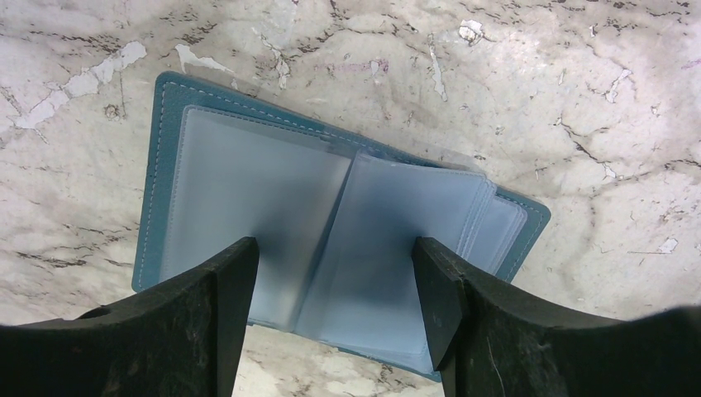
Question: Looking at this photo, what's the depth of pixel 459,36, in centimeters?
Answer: 12.4

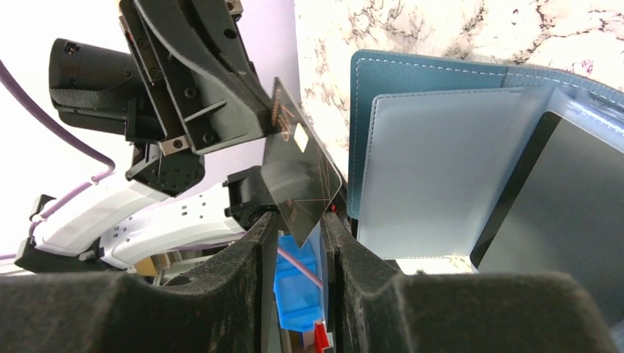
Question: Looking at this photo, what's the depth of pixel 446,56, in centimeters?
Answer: 17.4

